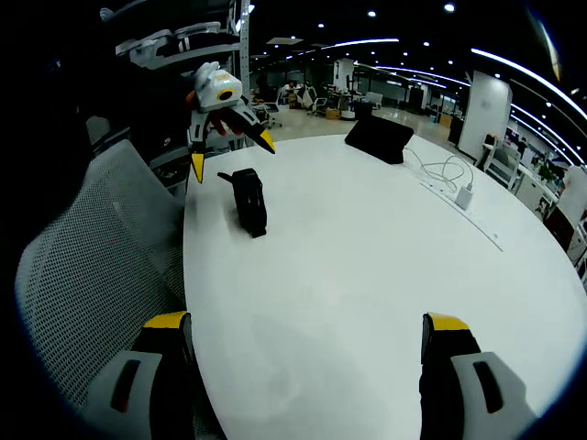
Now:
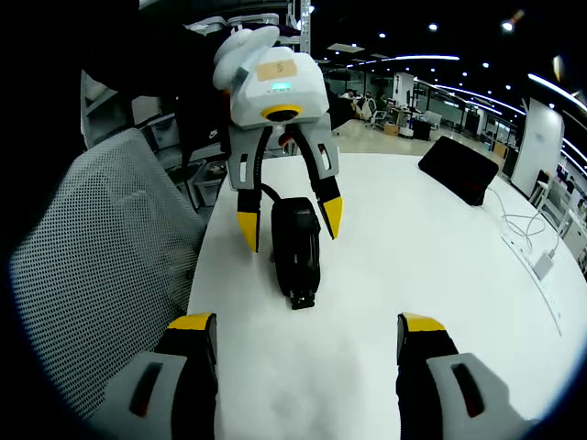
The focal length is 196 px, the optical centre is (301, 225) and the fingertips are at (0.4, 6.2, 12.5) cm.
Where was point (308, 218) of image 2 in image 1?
[254, 177]
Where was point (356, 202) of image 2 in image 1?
[293, 176]
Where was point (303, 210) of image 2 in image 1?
[249, 173]
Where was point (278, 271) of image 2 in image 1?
[239, 216]
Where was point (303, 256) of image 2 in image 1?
[253, 197]
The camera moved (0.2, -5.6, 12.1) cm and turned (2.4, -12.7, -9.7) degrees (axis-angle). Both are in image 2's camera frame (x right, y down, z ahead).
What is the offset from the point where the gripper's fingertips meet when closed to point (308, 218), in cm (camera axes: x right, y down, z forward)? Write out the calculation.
In image 1: (254, 177)
Lens distortion: too large to triangulate
Depth by eye ~ 17.7 cm
Right of the camera = (x - centre x) * depth / focal length = (308 - 301) * 17.7 / 196 = 0.6 cm
Down from the camera = (y - centre y) * depth / focal length = (218 - 225) * 17.7 / 196 = -0.6 cm
Offset = (right, down, depth) - fingertips = (0.6, -0.6, 17.7) - (0.4, 6.2, 12.5) = (0.2, -6.8, 5.2) cm
If I closed now, would that point be between the fingertips? no
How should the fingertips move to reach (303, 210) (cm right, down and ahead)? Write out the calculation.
In image 1: (249, 173)
Lens distortion: too large to triangulate
Depth by eye ~ 17.9 cm
Right of the camera = (x - centre x) * depth / focal length = (303 - 301) * 17.9 / 196 = 0.2 cm
Down from the camera = (y - centre y) * depth / focal length = (210 - 225) * 17.9 / 196 = -1.4 cm
Offset = (right, down, depth) - fingertips = (0.2, -1.4, 17.9) - (0.4, 6.2, 12.5) = (-0.2, -7.6, 5.4) cm
If I closed now, would that point be between the fingertips? no
